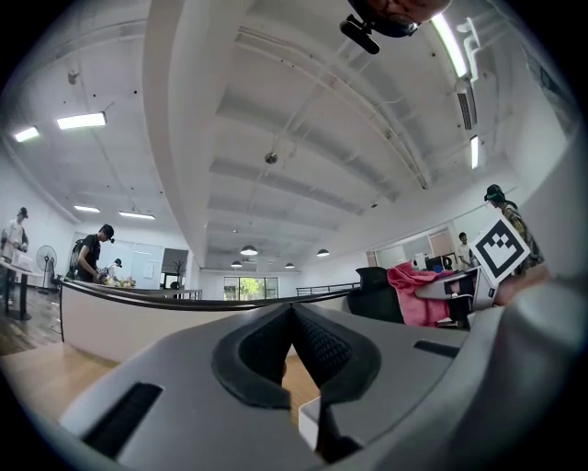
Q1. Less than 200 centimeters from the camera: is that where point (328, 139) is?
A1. no

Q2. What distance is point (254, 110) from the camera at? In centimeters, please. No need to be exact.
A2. about 179 centimeters

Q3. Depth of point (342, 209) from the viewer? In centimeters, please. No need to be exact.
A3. about 464 centimeters

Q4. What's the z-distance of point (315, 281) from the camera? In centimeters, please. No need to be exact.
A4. about 622 centimeters

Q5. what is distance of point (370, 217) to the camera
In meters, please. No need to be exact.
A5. about 4.85 meters

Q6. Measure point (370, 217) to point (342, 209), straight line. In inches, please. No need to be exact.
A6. about 51 inches

